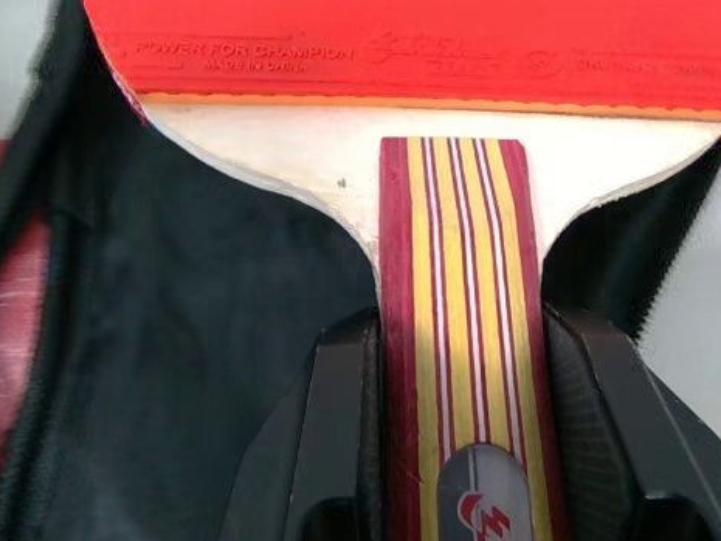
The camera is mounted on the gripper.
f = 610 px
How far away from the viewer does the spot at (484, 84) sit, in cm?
About 11.1 cm.

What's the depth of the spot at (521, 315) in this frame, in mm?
About 86 mm.

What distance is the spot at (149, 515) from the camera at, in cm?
About 13.5 cm.

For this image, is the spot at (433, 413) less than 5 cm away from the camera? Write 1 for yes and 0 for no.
0

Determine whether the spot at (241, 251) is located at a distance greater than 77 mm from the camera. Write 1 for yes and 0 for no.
1

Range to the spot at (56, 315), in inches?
About 5.8 in.

